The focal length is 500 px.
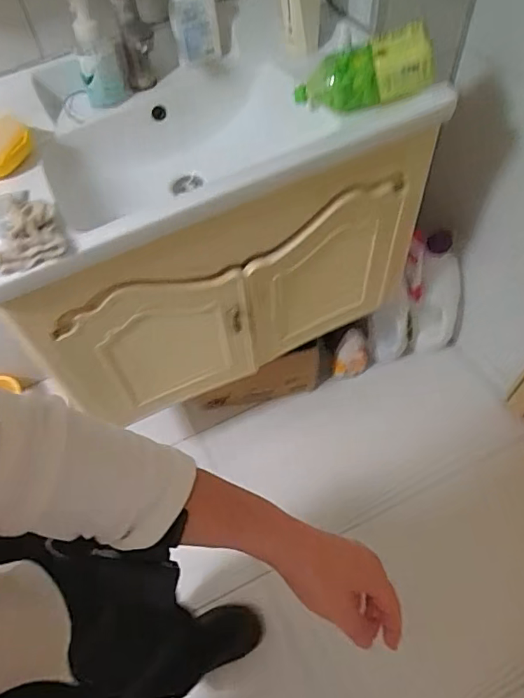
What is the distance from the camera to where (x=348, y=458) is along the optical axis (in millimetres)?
1547

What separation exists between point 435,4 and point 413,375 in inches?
37.20

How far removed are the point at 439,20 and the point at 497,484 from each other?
43.94 inches

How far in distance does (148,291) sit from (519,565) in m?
1.132

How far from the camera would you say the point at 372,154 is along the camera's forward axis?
0.810 m

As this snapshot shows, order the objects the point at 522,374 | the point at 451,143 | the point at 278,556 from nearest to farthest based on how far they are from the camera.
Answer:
the point at 278,556 < the point at 451,143 < the point at 522,374

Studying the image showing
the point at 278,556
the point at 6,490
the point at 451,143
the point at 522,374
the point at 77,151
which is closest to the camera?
the point at 6,490

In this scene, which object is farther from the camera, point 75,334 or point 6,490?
point 75,334

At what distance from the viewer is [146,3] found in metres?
0.878

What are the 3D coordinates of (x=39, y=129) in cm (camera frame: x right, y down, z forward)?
(-42.9, -42.1, 89.3)

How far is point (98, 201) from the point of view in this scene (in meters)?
1.011

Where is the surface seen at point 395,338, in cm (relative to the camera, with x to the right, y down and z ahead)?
(37.3, -3.6, 148.4)

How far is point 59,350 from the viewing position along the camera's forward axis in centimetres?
83.8

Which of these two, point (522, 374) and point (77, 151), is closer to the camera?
point (77, 151)

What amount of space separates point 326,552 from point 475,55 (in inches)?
44.80

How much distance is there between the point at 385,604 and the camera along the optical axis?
0.449 m

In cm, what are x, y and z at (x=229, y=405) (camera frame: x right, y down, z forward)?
(-10.3, 16.2, 148.6)

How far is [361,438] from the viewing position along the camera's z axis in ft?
5.095

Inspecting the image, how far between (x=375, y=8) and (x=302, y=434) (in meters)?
1.124

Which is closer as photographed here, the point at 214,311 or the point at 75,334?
the point at 75,334

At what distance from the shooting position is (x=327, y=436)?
1.579 metres

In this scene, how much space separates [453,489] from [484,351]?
38.8cm

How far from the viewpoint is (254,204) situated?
77.1 centimetres
